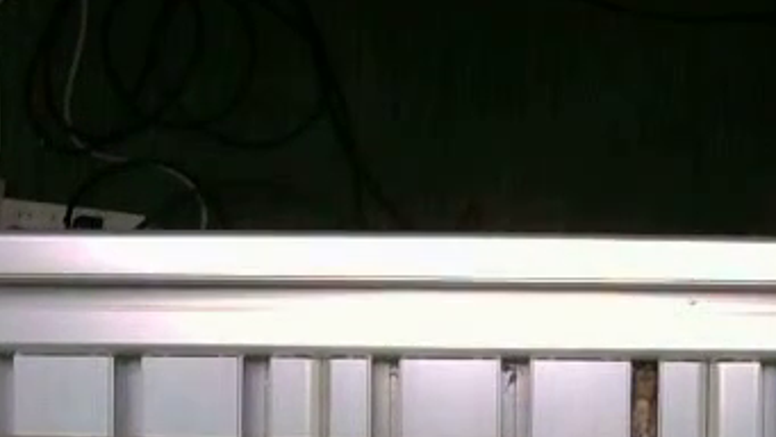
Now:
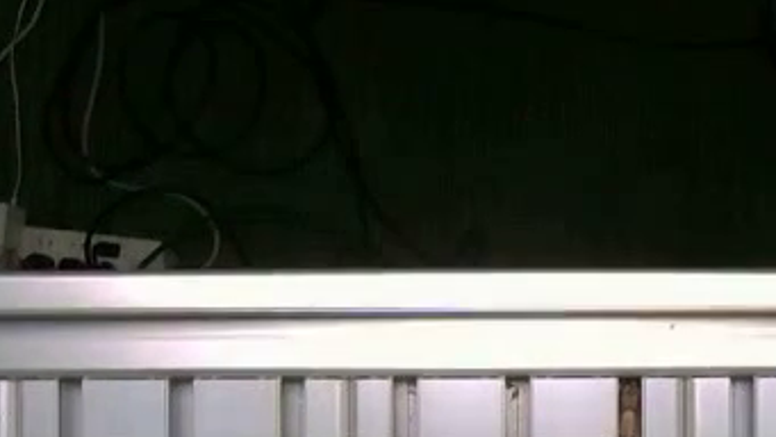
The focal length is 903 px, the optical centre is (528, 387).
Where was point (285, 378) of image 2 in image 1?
[248, 357]
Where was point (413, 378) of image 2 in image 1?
[395, 359]
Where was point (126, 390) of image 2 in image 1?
[64, 368]
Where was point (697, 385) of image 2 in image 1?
[722, 371]
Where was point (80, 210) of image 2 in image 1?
[61, 182]
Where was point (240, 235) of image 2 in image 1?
[228, 210]
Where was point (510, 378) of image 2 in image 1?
[507, 360]
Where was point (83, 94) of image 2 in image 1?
[65, 61]
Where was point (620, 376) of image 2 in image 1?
[633, 359]
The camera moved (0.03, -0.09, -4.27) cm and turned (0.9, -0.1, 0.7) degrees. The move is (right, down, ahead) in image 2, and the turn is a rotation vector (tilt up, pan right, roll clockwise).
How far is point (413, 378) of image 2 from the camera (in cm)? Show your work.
In image 1: (395, 359)
Lens distortion: small
With the camera's turn undone = (395, 359) rotated by (-0.9, 0.1, -0.7) degrees = (396, 375)
Parallax in x = 396 - 413 = -17 px
Pixels from centre = 396 - 528 = -132 px
Depth = (focal length · move right - pixels from centre · move ahead) / parallax = (903 · 0.03 - (-132) · (-4.27)) / (-17) = (27.09 - 563.64) / (-17) = -536.55 / (-17) = 31.6 cm
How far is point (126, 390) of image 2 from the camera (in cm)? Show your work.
In image 1: (64, 368)
Lens distortion: small
With the camera's turn undone = (64, 368) rotated by (-0.9, 0.1, -0.7) degrees = (66, 388)
Parallax in x = 66 - 126 = -60 px
Pixels from centre = 66 - 528 = -462 px
Depth = (focal length · move right - pixels from centre · move ahead) / parallax = (903 · 0.03 - (-462) · (-4.27)) / (-60) = (27.09 - 1972.74) / (-60) = -1945.65 / (-60) = 32.4 cm
